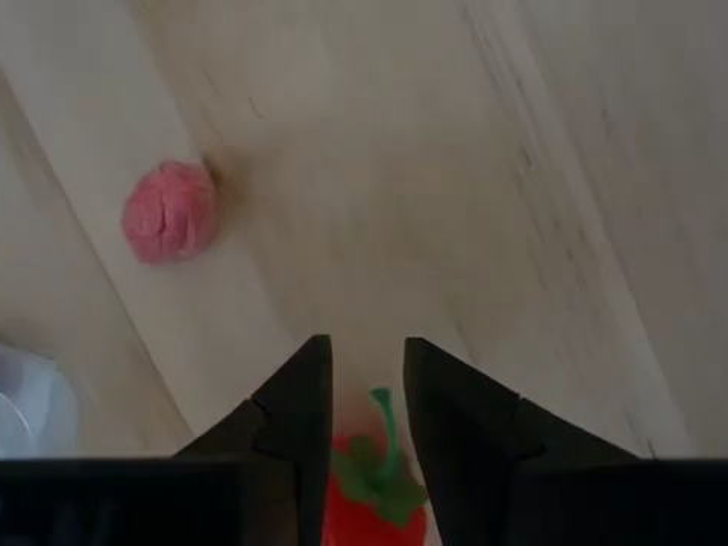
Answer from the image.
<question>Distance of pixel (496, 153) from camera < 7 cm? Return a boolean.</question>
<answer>false</answer>
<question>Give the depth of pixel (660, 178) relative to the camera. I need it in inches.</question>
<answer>5.5 in</answer>
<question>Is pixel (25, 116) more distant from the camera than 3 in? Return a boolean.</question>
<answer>true</answer>
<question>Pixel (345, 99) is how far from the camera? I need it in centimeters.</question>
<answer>14.2 cm</answer>
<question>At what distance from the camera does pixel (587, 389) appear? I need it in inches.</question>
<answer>5.9 in</answer>
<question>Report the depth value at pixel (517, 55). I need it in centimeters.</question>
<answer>13.7 cm</answer>
